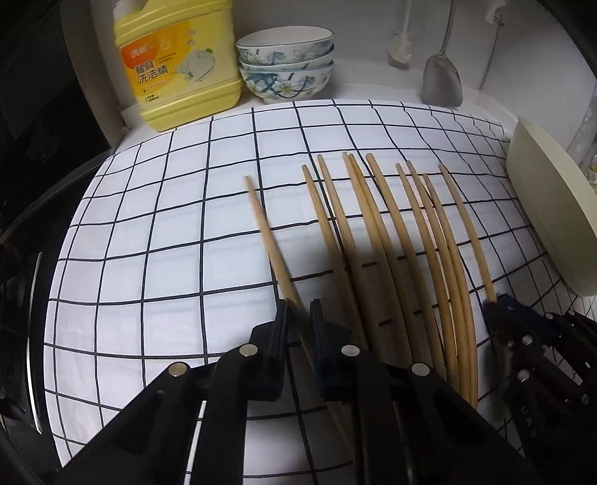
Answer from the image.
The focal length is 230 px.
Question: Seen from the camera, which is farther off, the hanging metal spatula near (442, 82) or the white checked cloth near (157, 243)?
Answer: hanging metal spatula

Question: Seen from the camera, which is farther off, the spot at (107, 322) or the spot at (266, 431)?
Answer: spot at (107, 322)

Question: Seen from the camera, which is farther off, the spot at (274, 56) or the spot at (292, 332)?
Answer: spot at (274, 56)

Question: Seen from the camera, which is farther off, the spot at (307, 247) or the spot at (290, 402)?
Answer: spot at (307, 247)

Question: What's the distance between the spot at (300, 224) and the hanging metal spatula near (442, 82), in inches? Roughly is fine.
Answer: 14

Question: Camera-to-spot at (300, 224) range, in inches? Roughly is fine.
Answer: 6

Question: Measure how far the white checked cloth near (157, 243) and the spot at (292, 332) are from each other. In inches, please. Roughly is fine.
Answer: 5

